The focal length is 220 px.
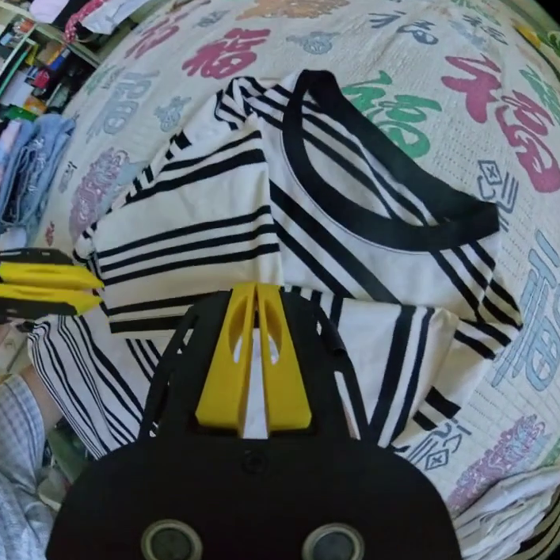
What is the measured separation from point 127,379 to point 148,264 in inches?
5.52

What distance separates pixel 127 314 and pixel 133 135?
0.794 ft

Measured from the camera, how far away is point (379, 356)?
16.1cm

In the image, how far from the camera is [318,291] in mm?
171

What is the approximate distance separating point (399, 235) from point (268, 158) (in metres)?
0.13

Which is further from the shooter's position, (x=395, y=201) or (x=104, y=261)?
(x=104, y=261)

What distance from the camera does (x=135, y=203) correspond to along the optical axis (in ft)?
0.72

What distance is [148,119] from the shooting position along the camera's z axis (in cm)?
22.4

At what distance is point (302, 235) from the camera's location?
17.6 centimetres

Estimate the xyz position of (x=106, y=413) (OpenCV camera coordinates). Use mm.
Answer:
(-236, 185, 213)

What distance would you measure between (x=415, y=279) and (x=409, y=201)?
61 millimetres

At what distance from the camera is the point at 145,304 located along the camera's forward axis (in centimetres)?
20.8

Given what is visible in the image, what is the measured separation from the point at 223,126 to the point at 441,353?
0.949 feet

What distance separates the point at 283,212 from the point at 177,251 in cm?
10.8

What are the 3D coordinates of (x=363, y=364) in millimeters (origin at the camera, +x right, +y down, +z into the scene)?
(67, 65, 163)

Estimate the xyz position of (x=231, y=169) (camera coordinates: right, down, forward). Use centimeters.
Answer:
(-4.3, -10.3, 19.1)

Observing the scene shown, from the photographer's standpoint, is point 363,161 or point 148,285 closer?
point 363,161

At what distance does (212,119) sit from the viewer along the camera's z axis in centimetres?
19.8

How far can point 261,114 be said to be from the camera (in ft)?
0.61

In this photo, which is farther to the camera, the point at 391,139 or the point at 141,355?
the point at 141,355

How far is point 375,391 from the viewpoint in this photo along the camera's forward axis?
6.27 inches
